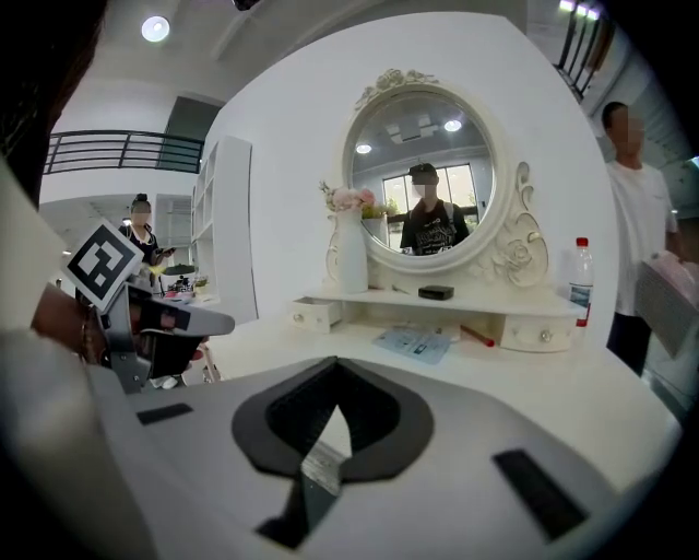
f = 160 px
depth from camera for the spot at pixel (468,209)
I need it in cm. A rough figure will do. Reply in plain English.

That's 35 centimetres.

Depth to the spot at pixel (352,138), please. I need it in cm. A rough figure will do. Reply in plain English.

Somewhere near 48 centimetres.

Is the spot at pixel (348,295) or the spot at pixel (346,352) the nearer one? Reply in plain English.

Closer: the spot at pixel (346,352)

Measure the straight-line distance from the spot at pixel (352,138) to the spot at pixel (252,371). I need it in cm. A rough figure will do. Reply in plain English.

I'd say 73 centimetres.

